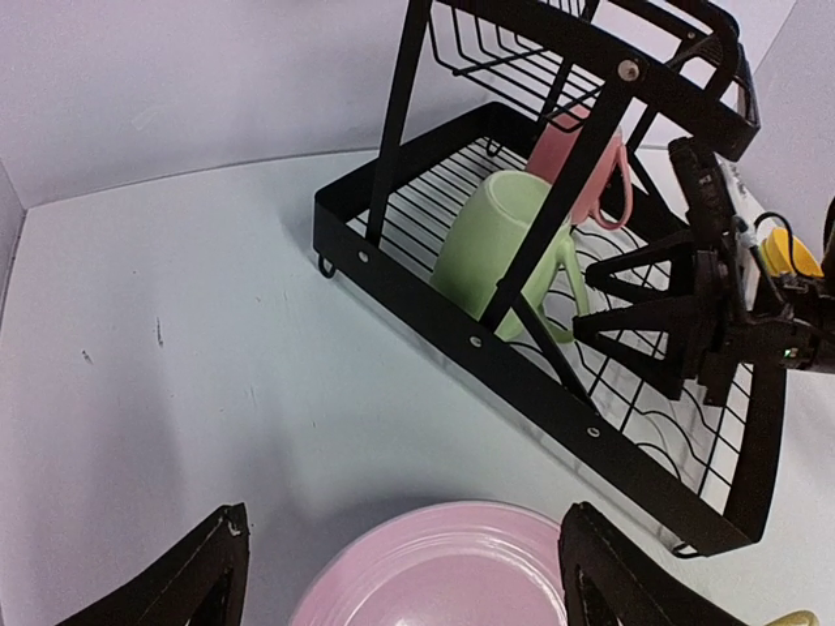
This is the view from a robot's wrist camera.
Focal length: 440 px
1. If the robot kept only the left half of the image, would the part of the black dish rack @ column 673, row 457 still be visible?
no
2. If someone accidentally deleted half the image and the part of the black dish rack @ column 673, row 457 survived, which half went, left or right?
left
